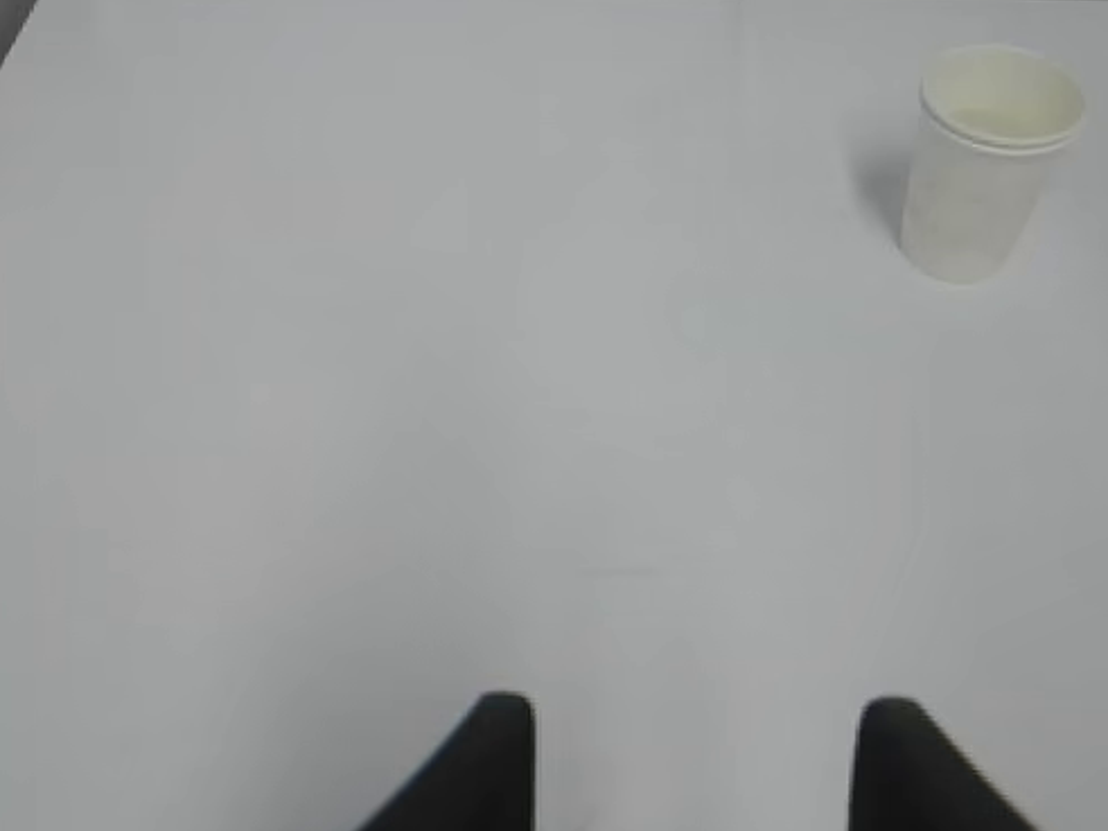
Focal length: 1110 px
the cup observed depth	0.509 meters
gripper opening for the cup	0.058 meters
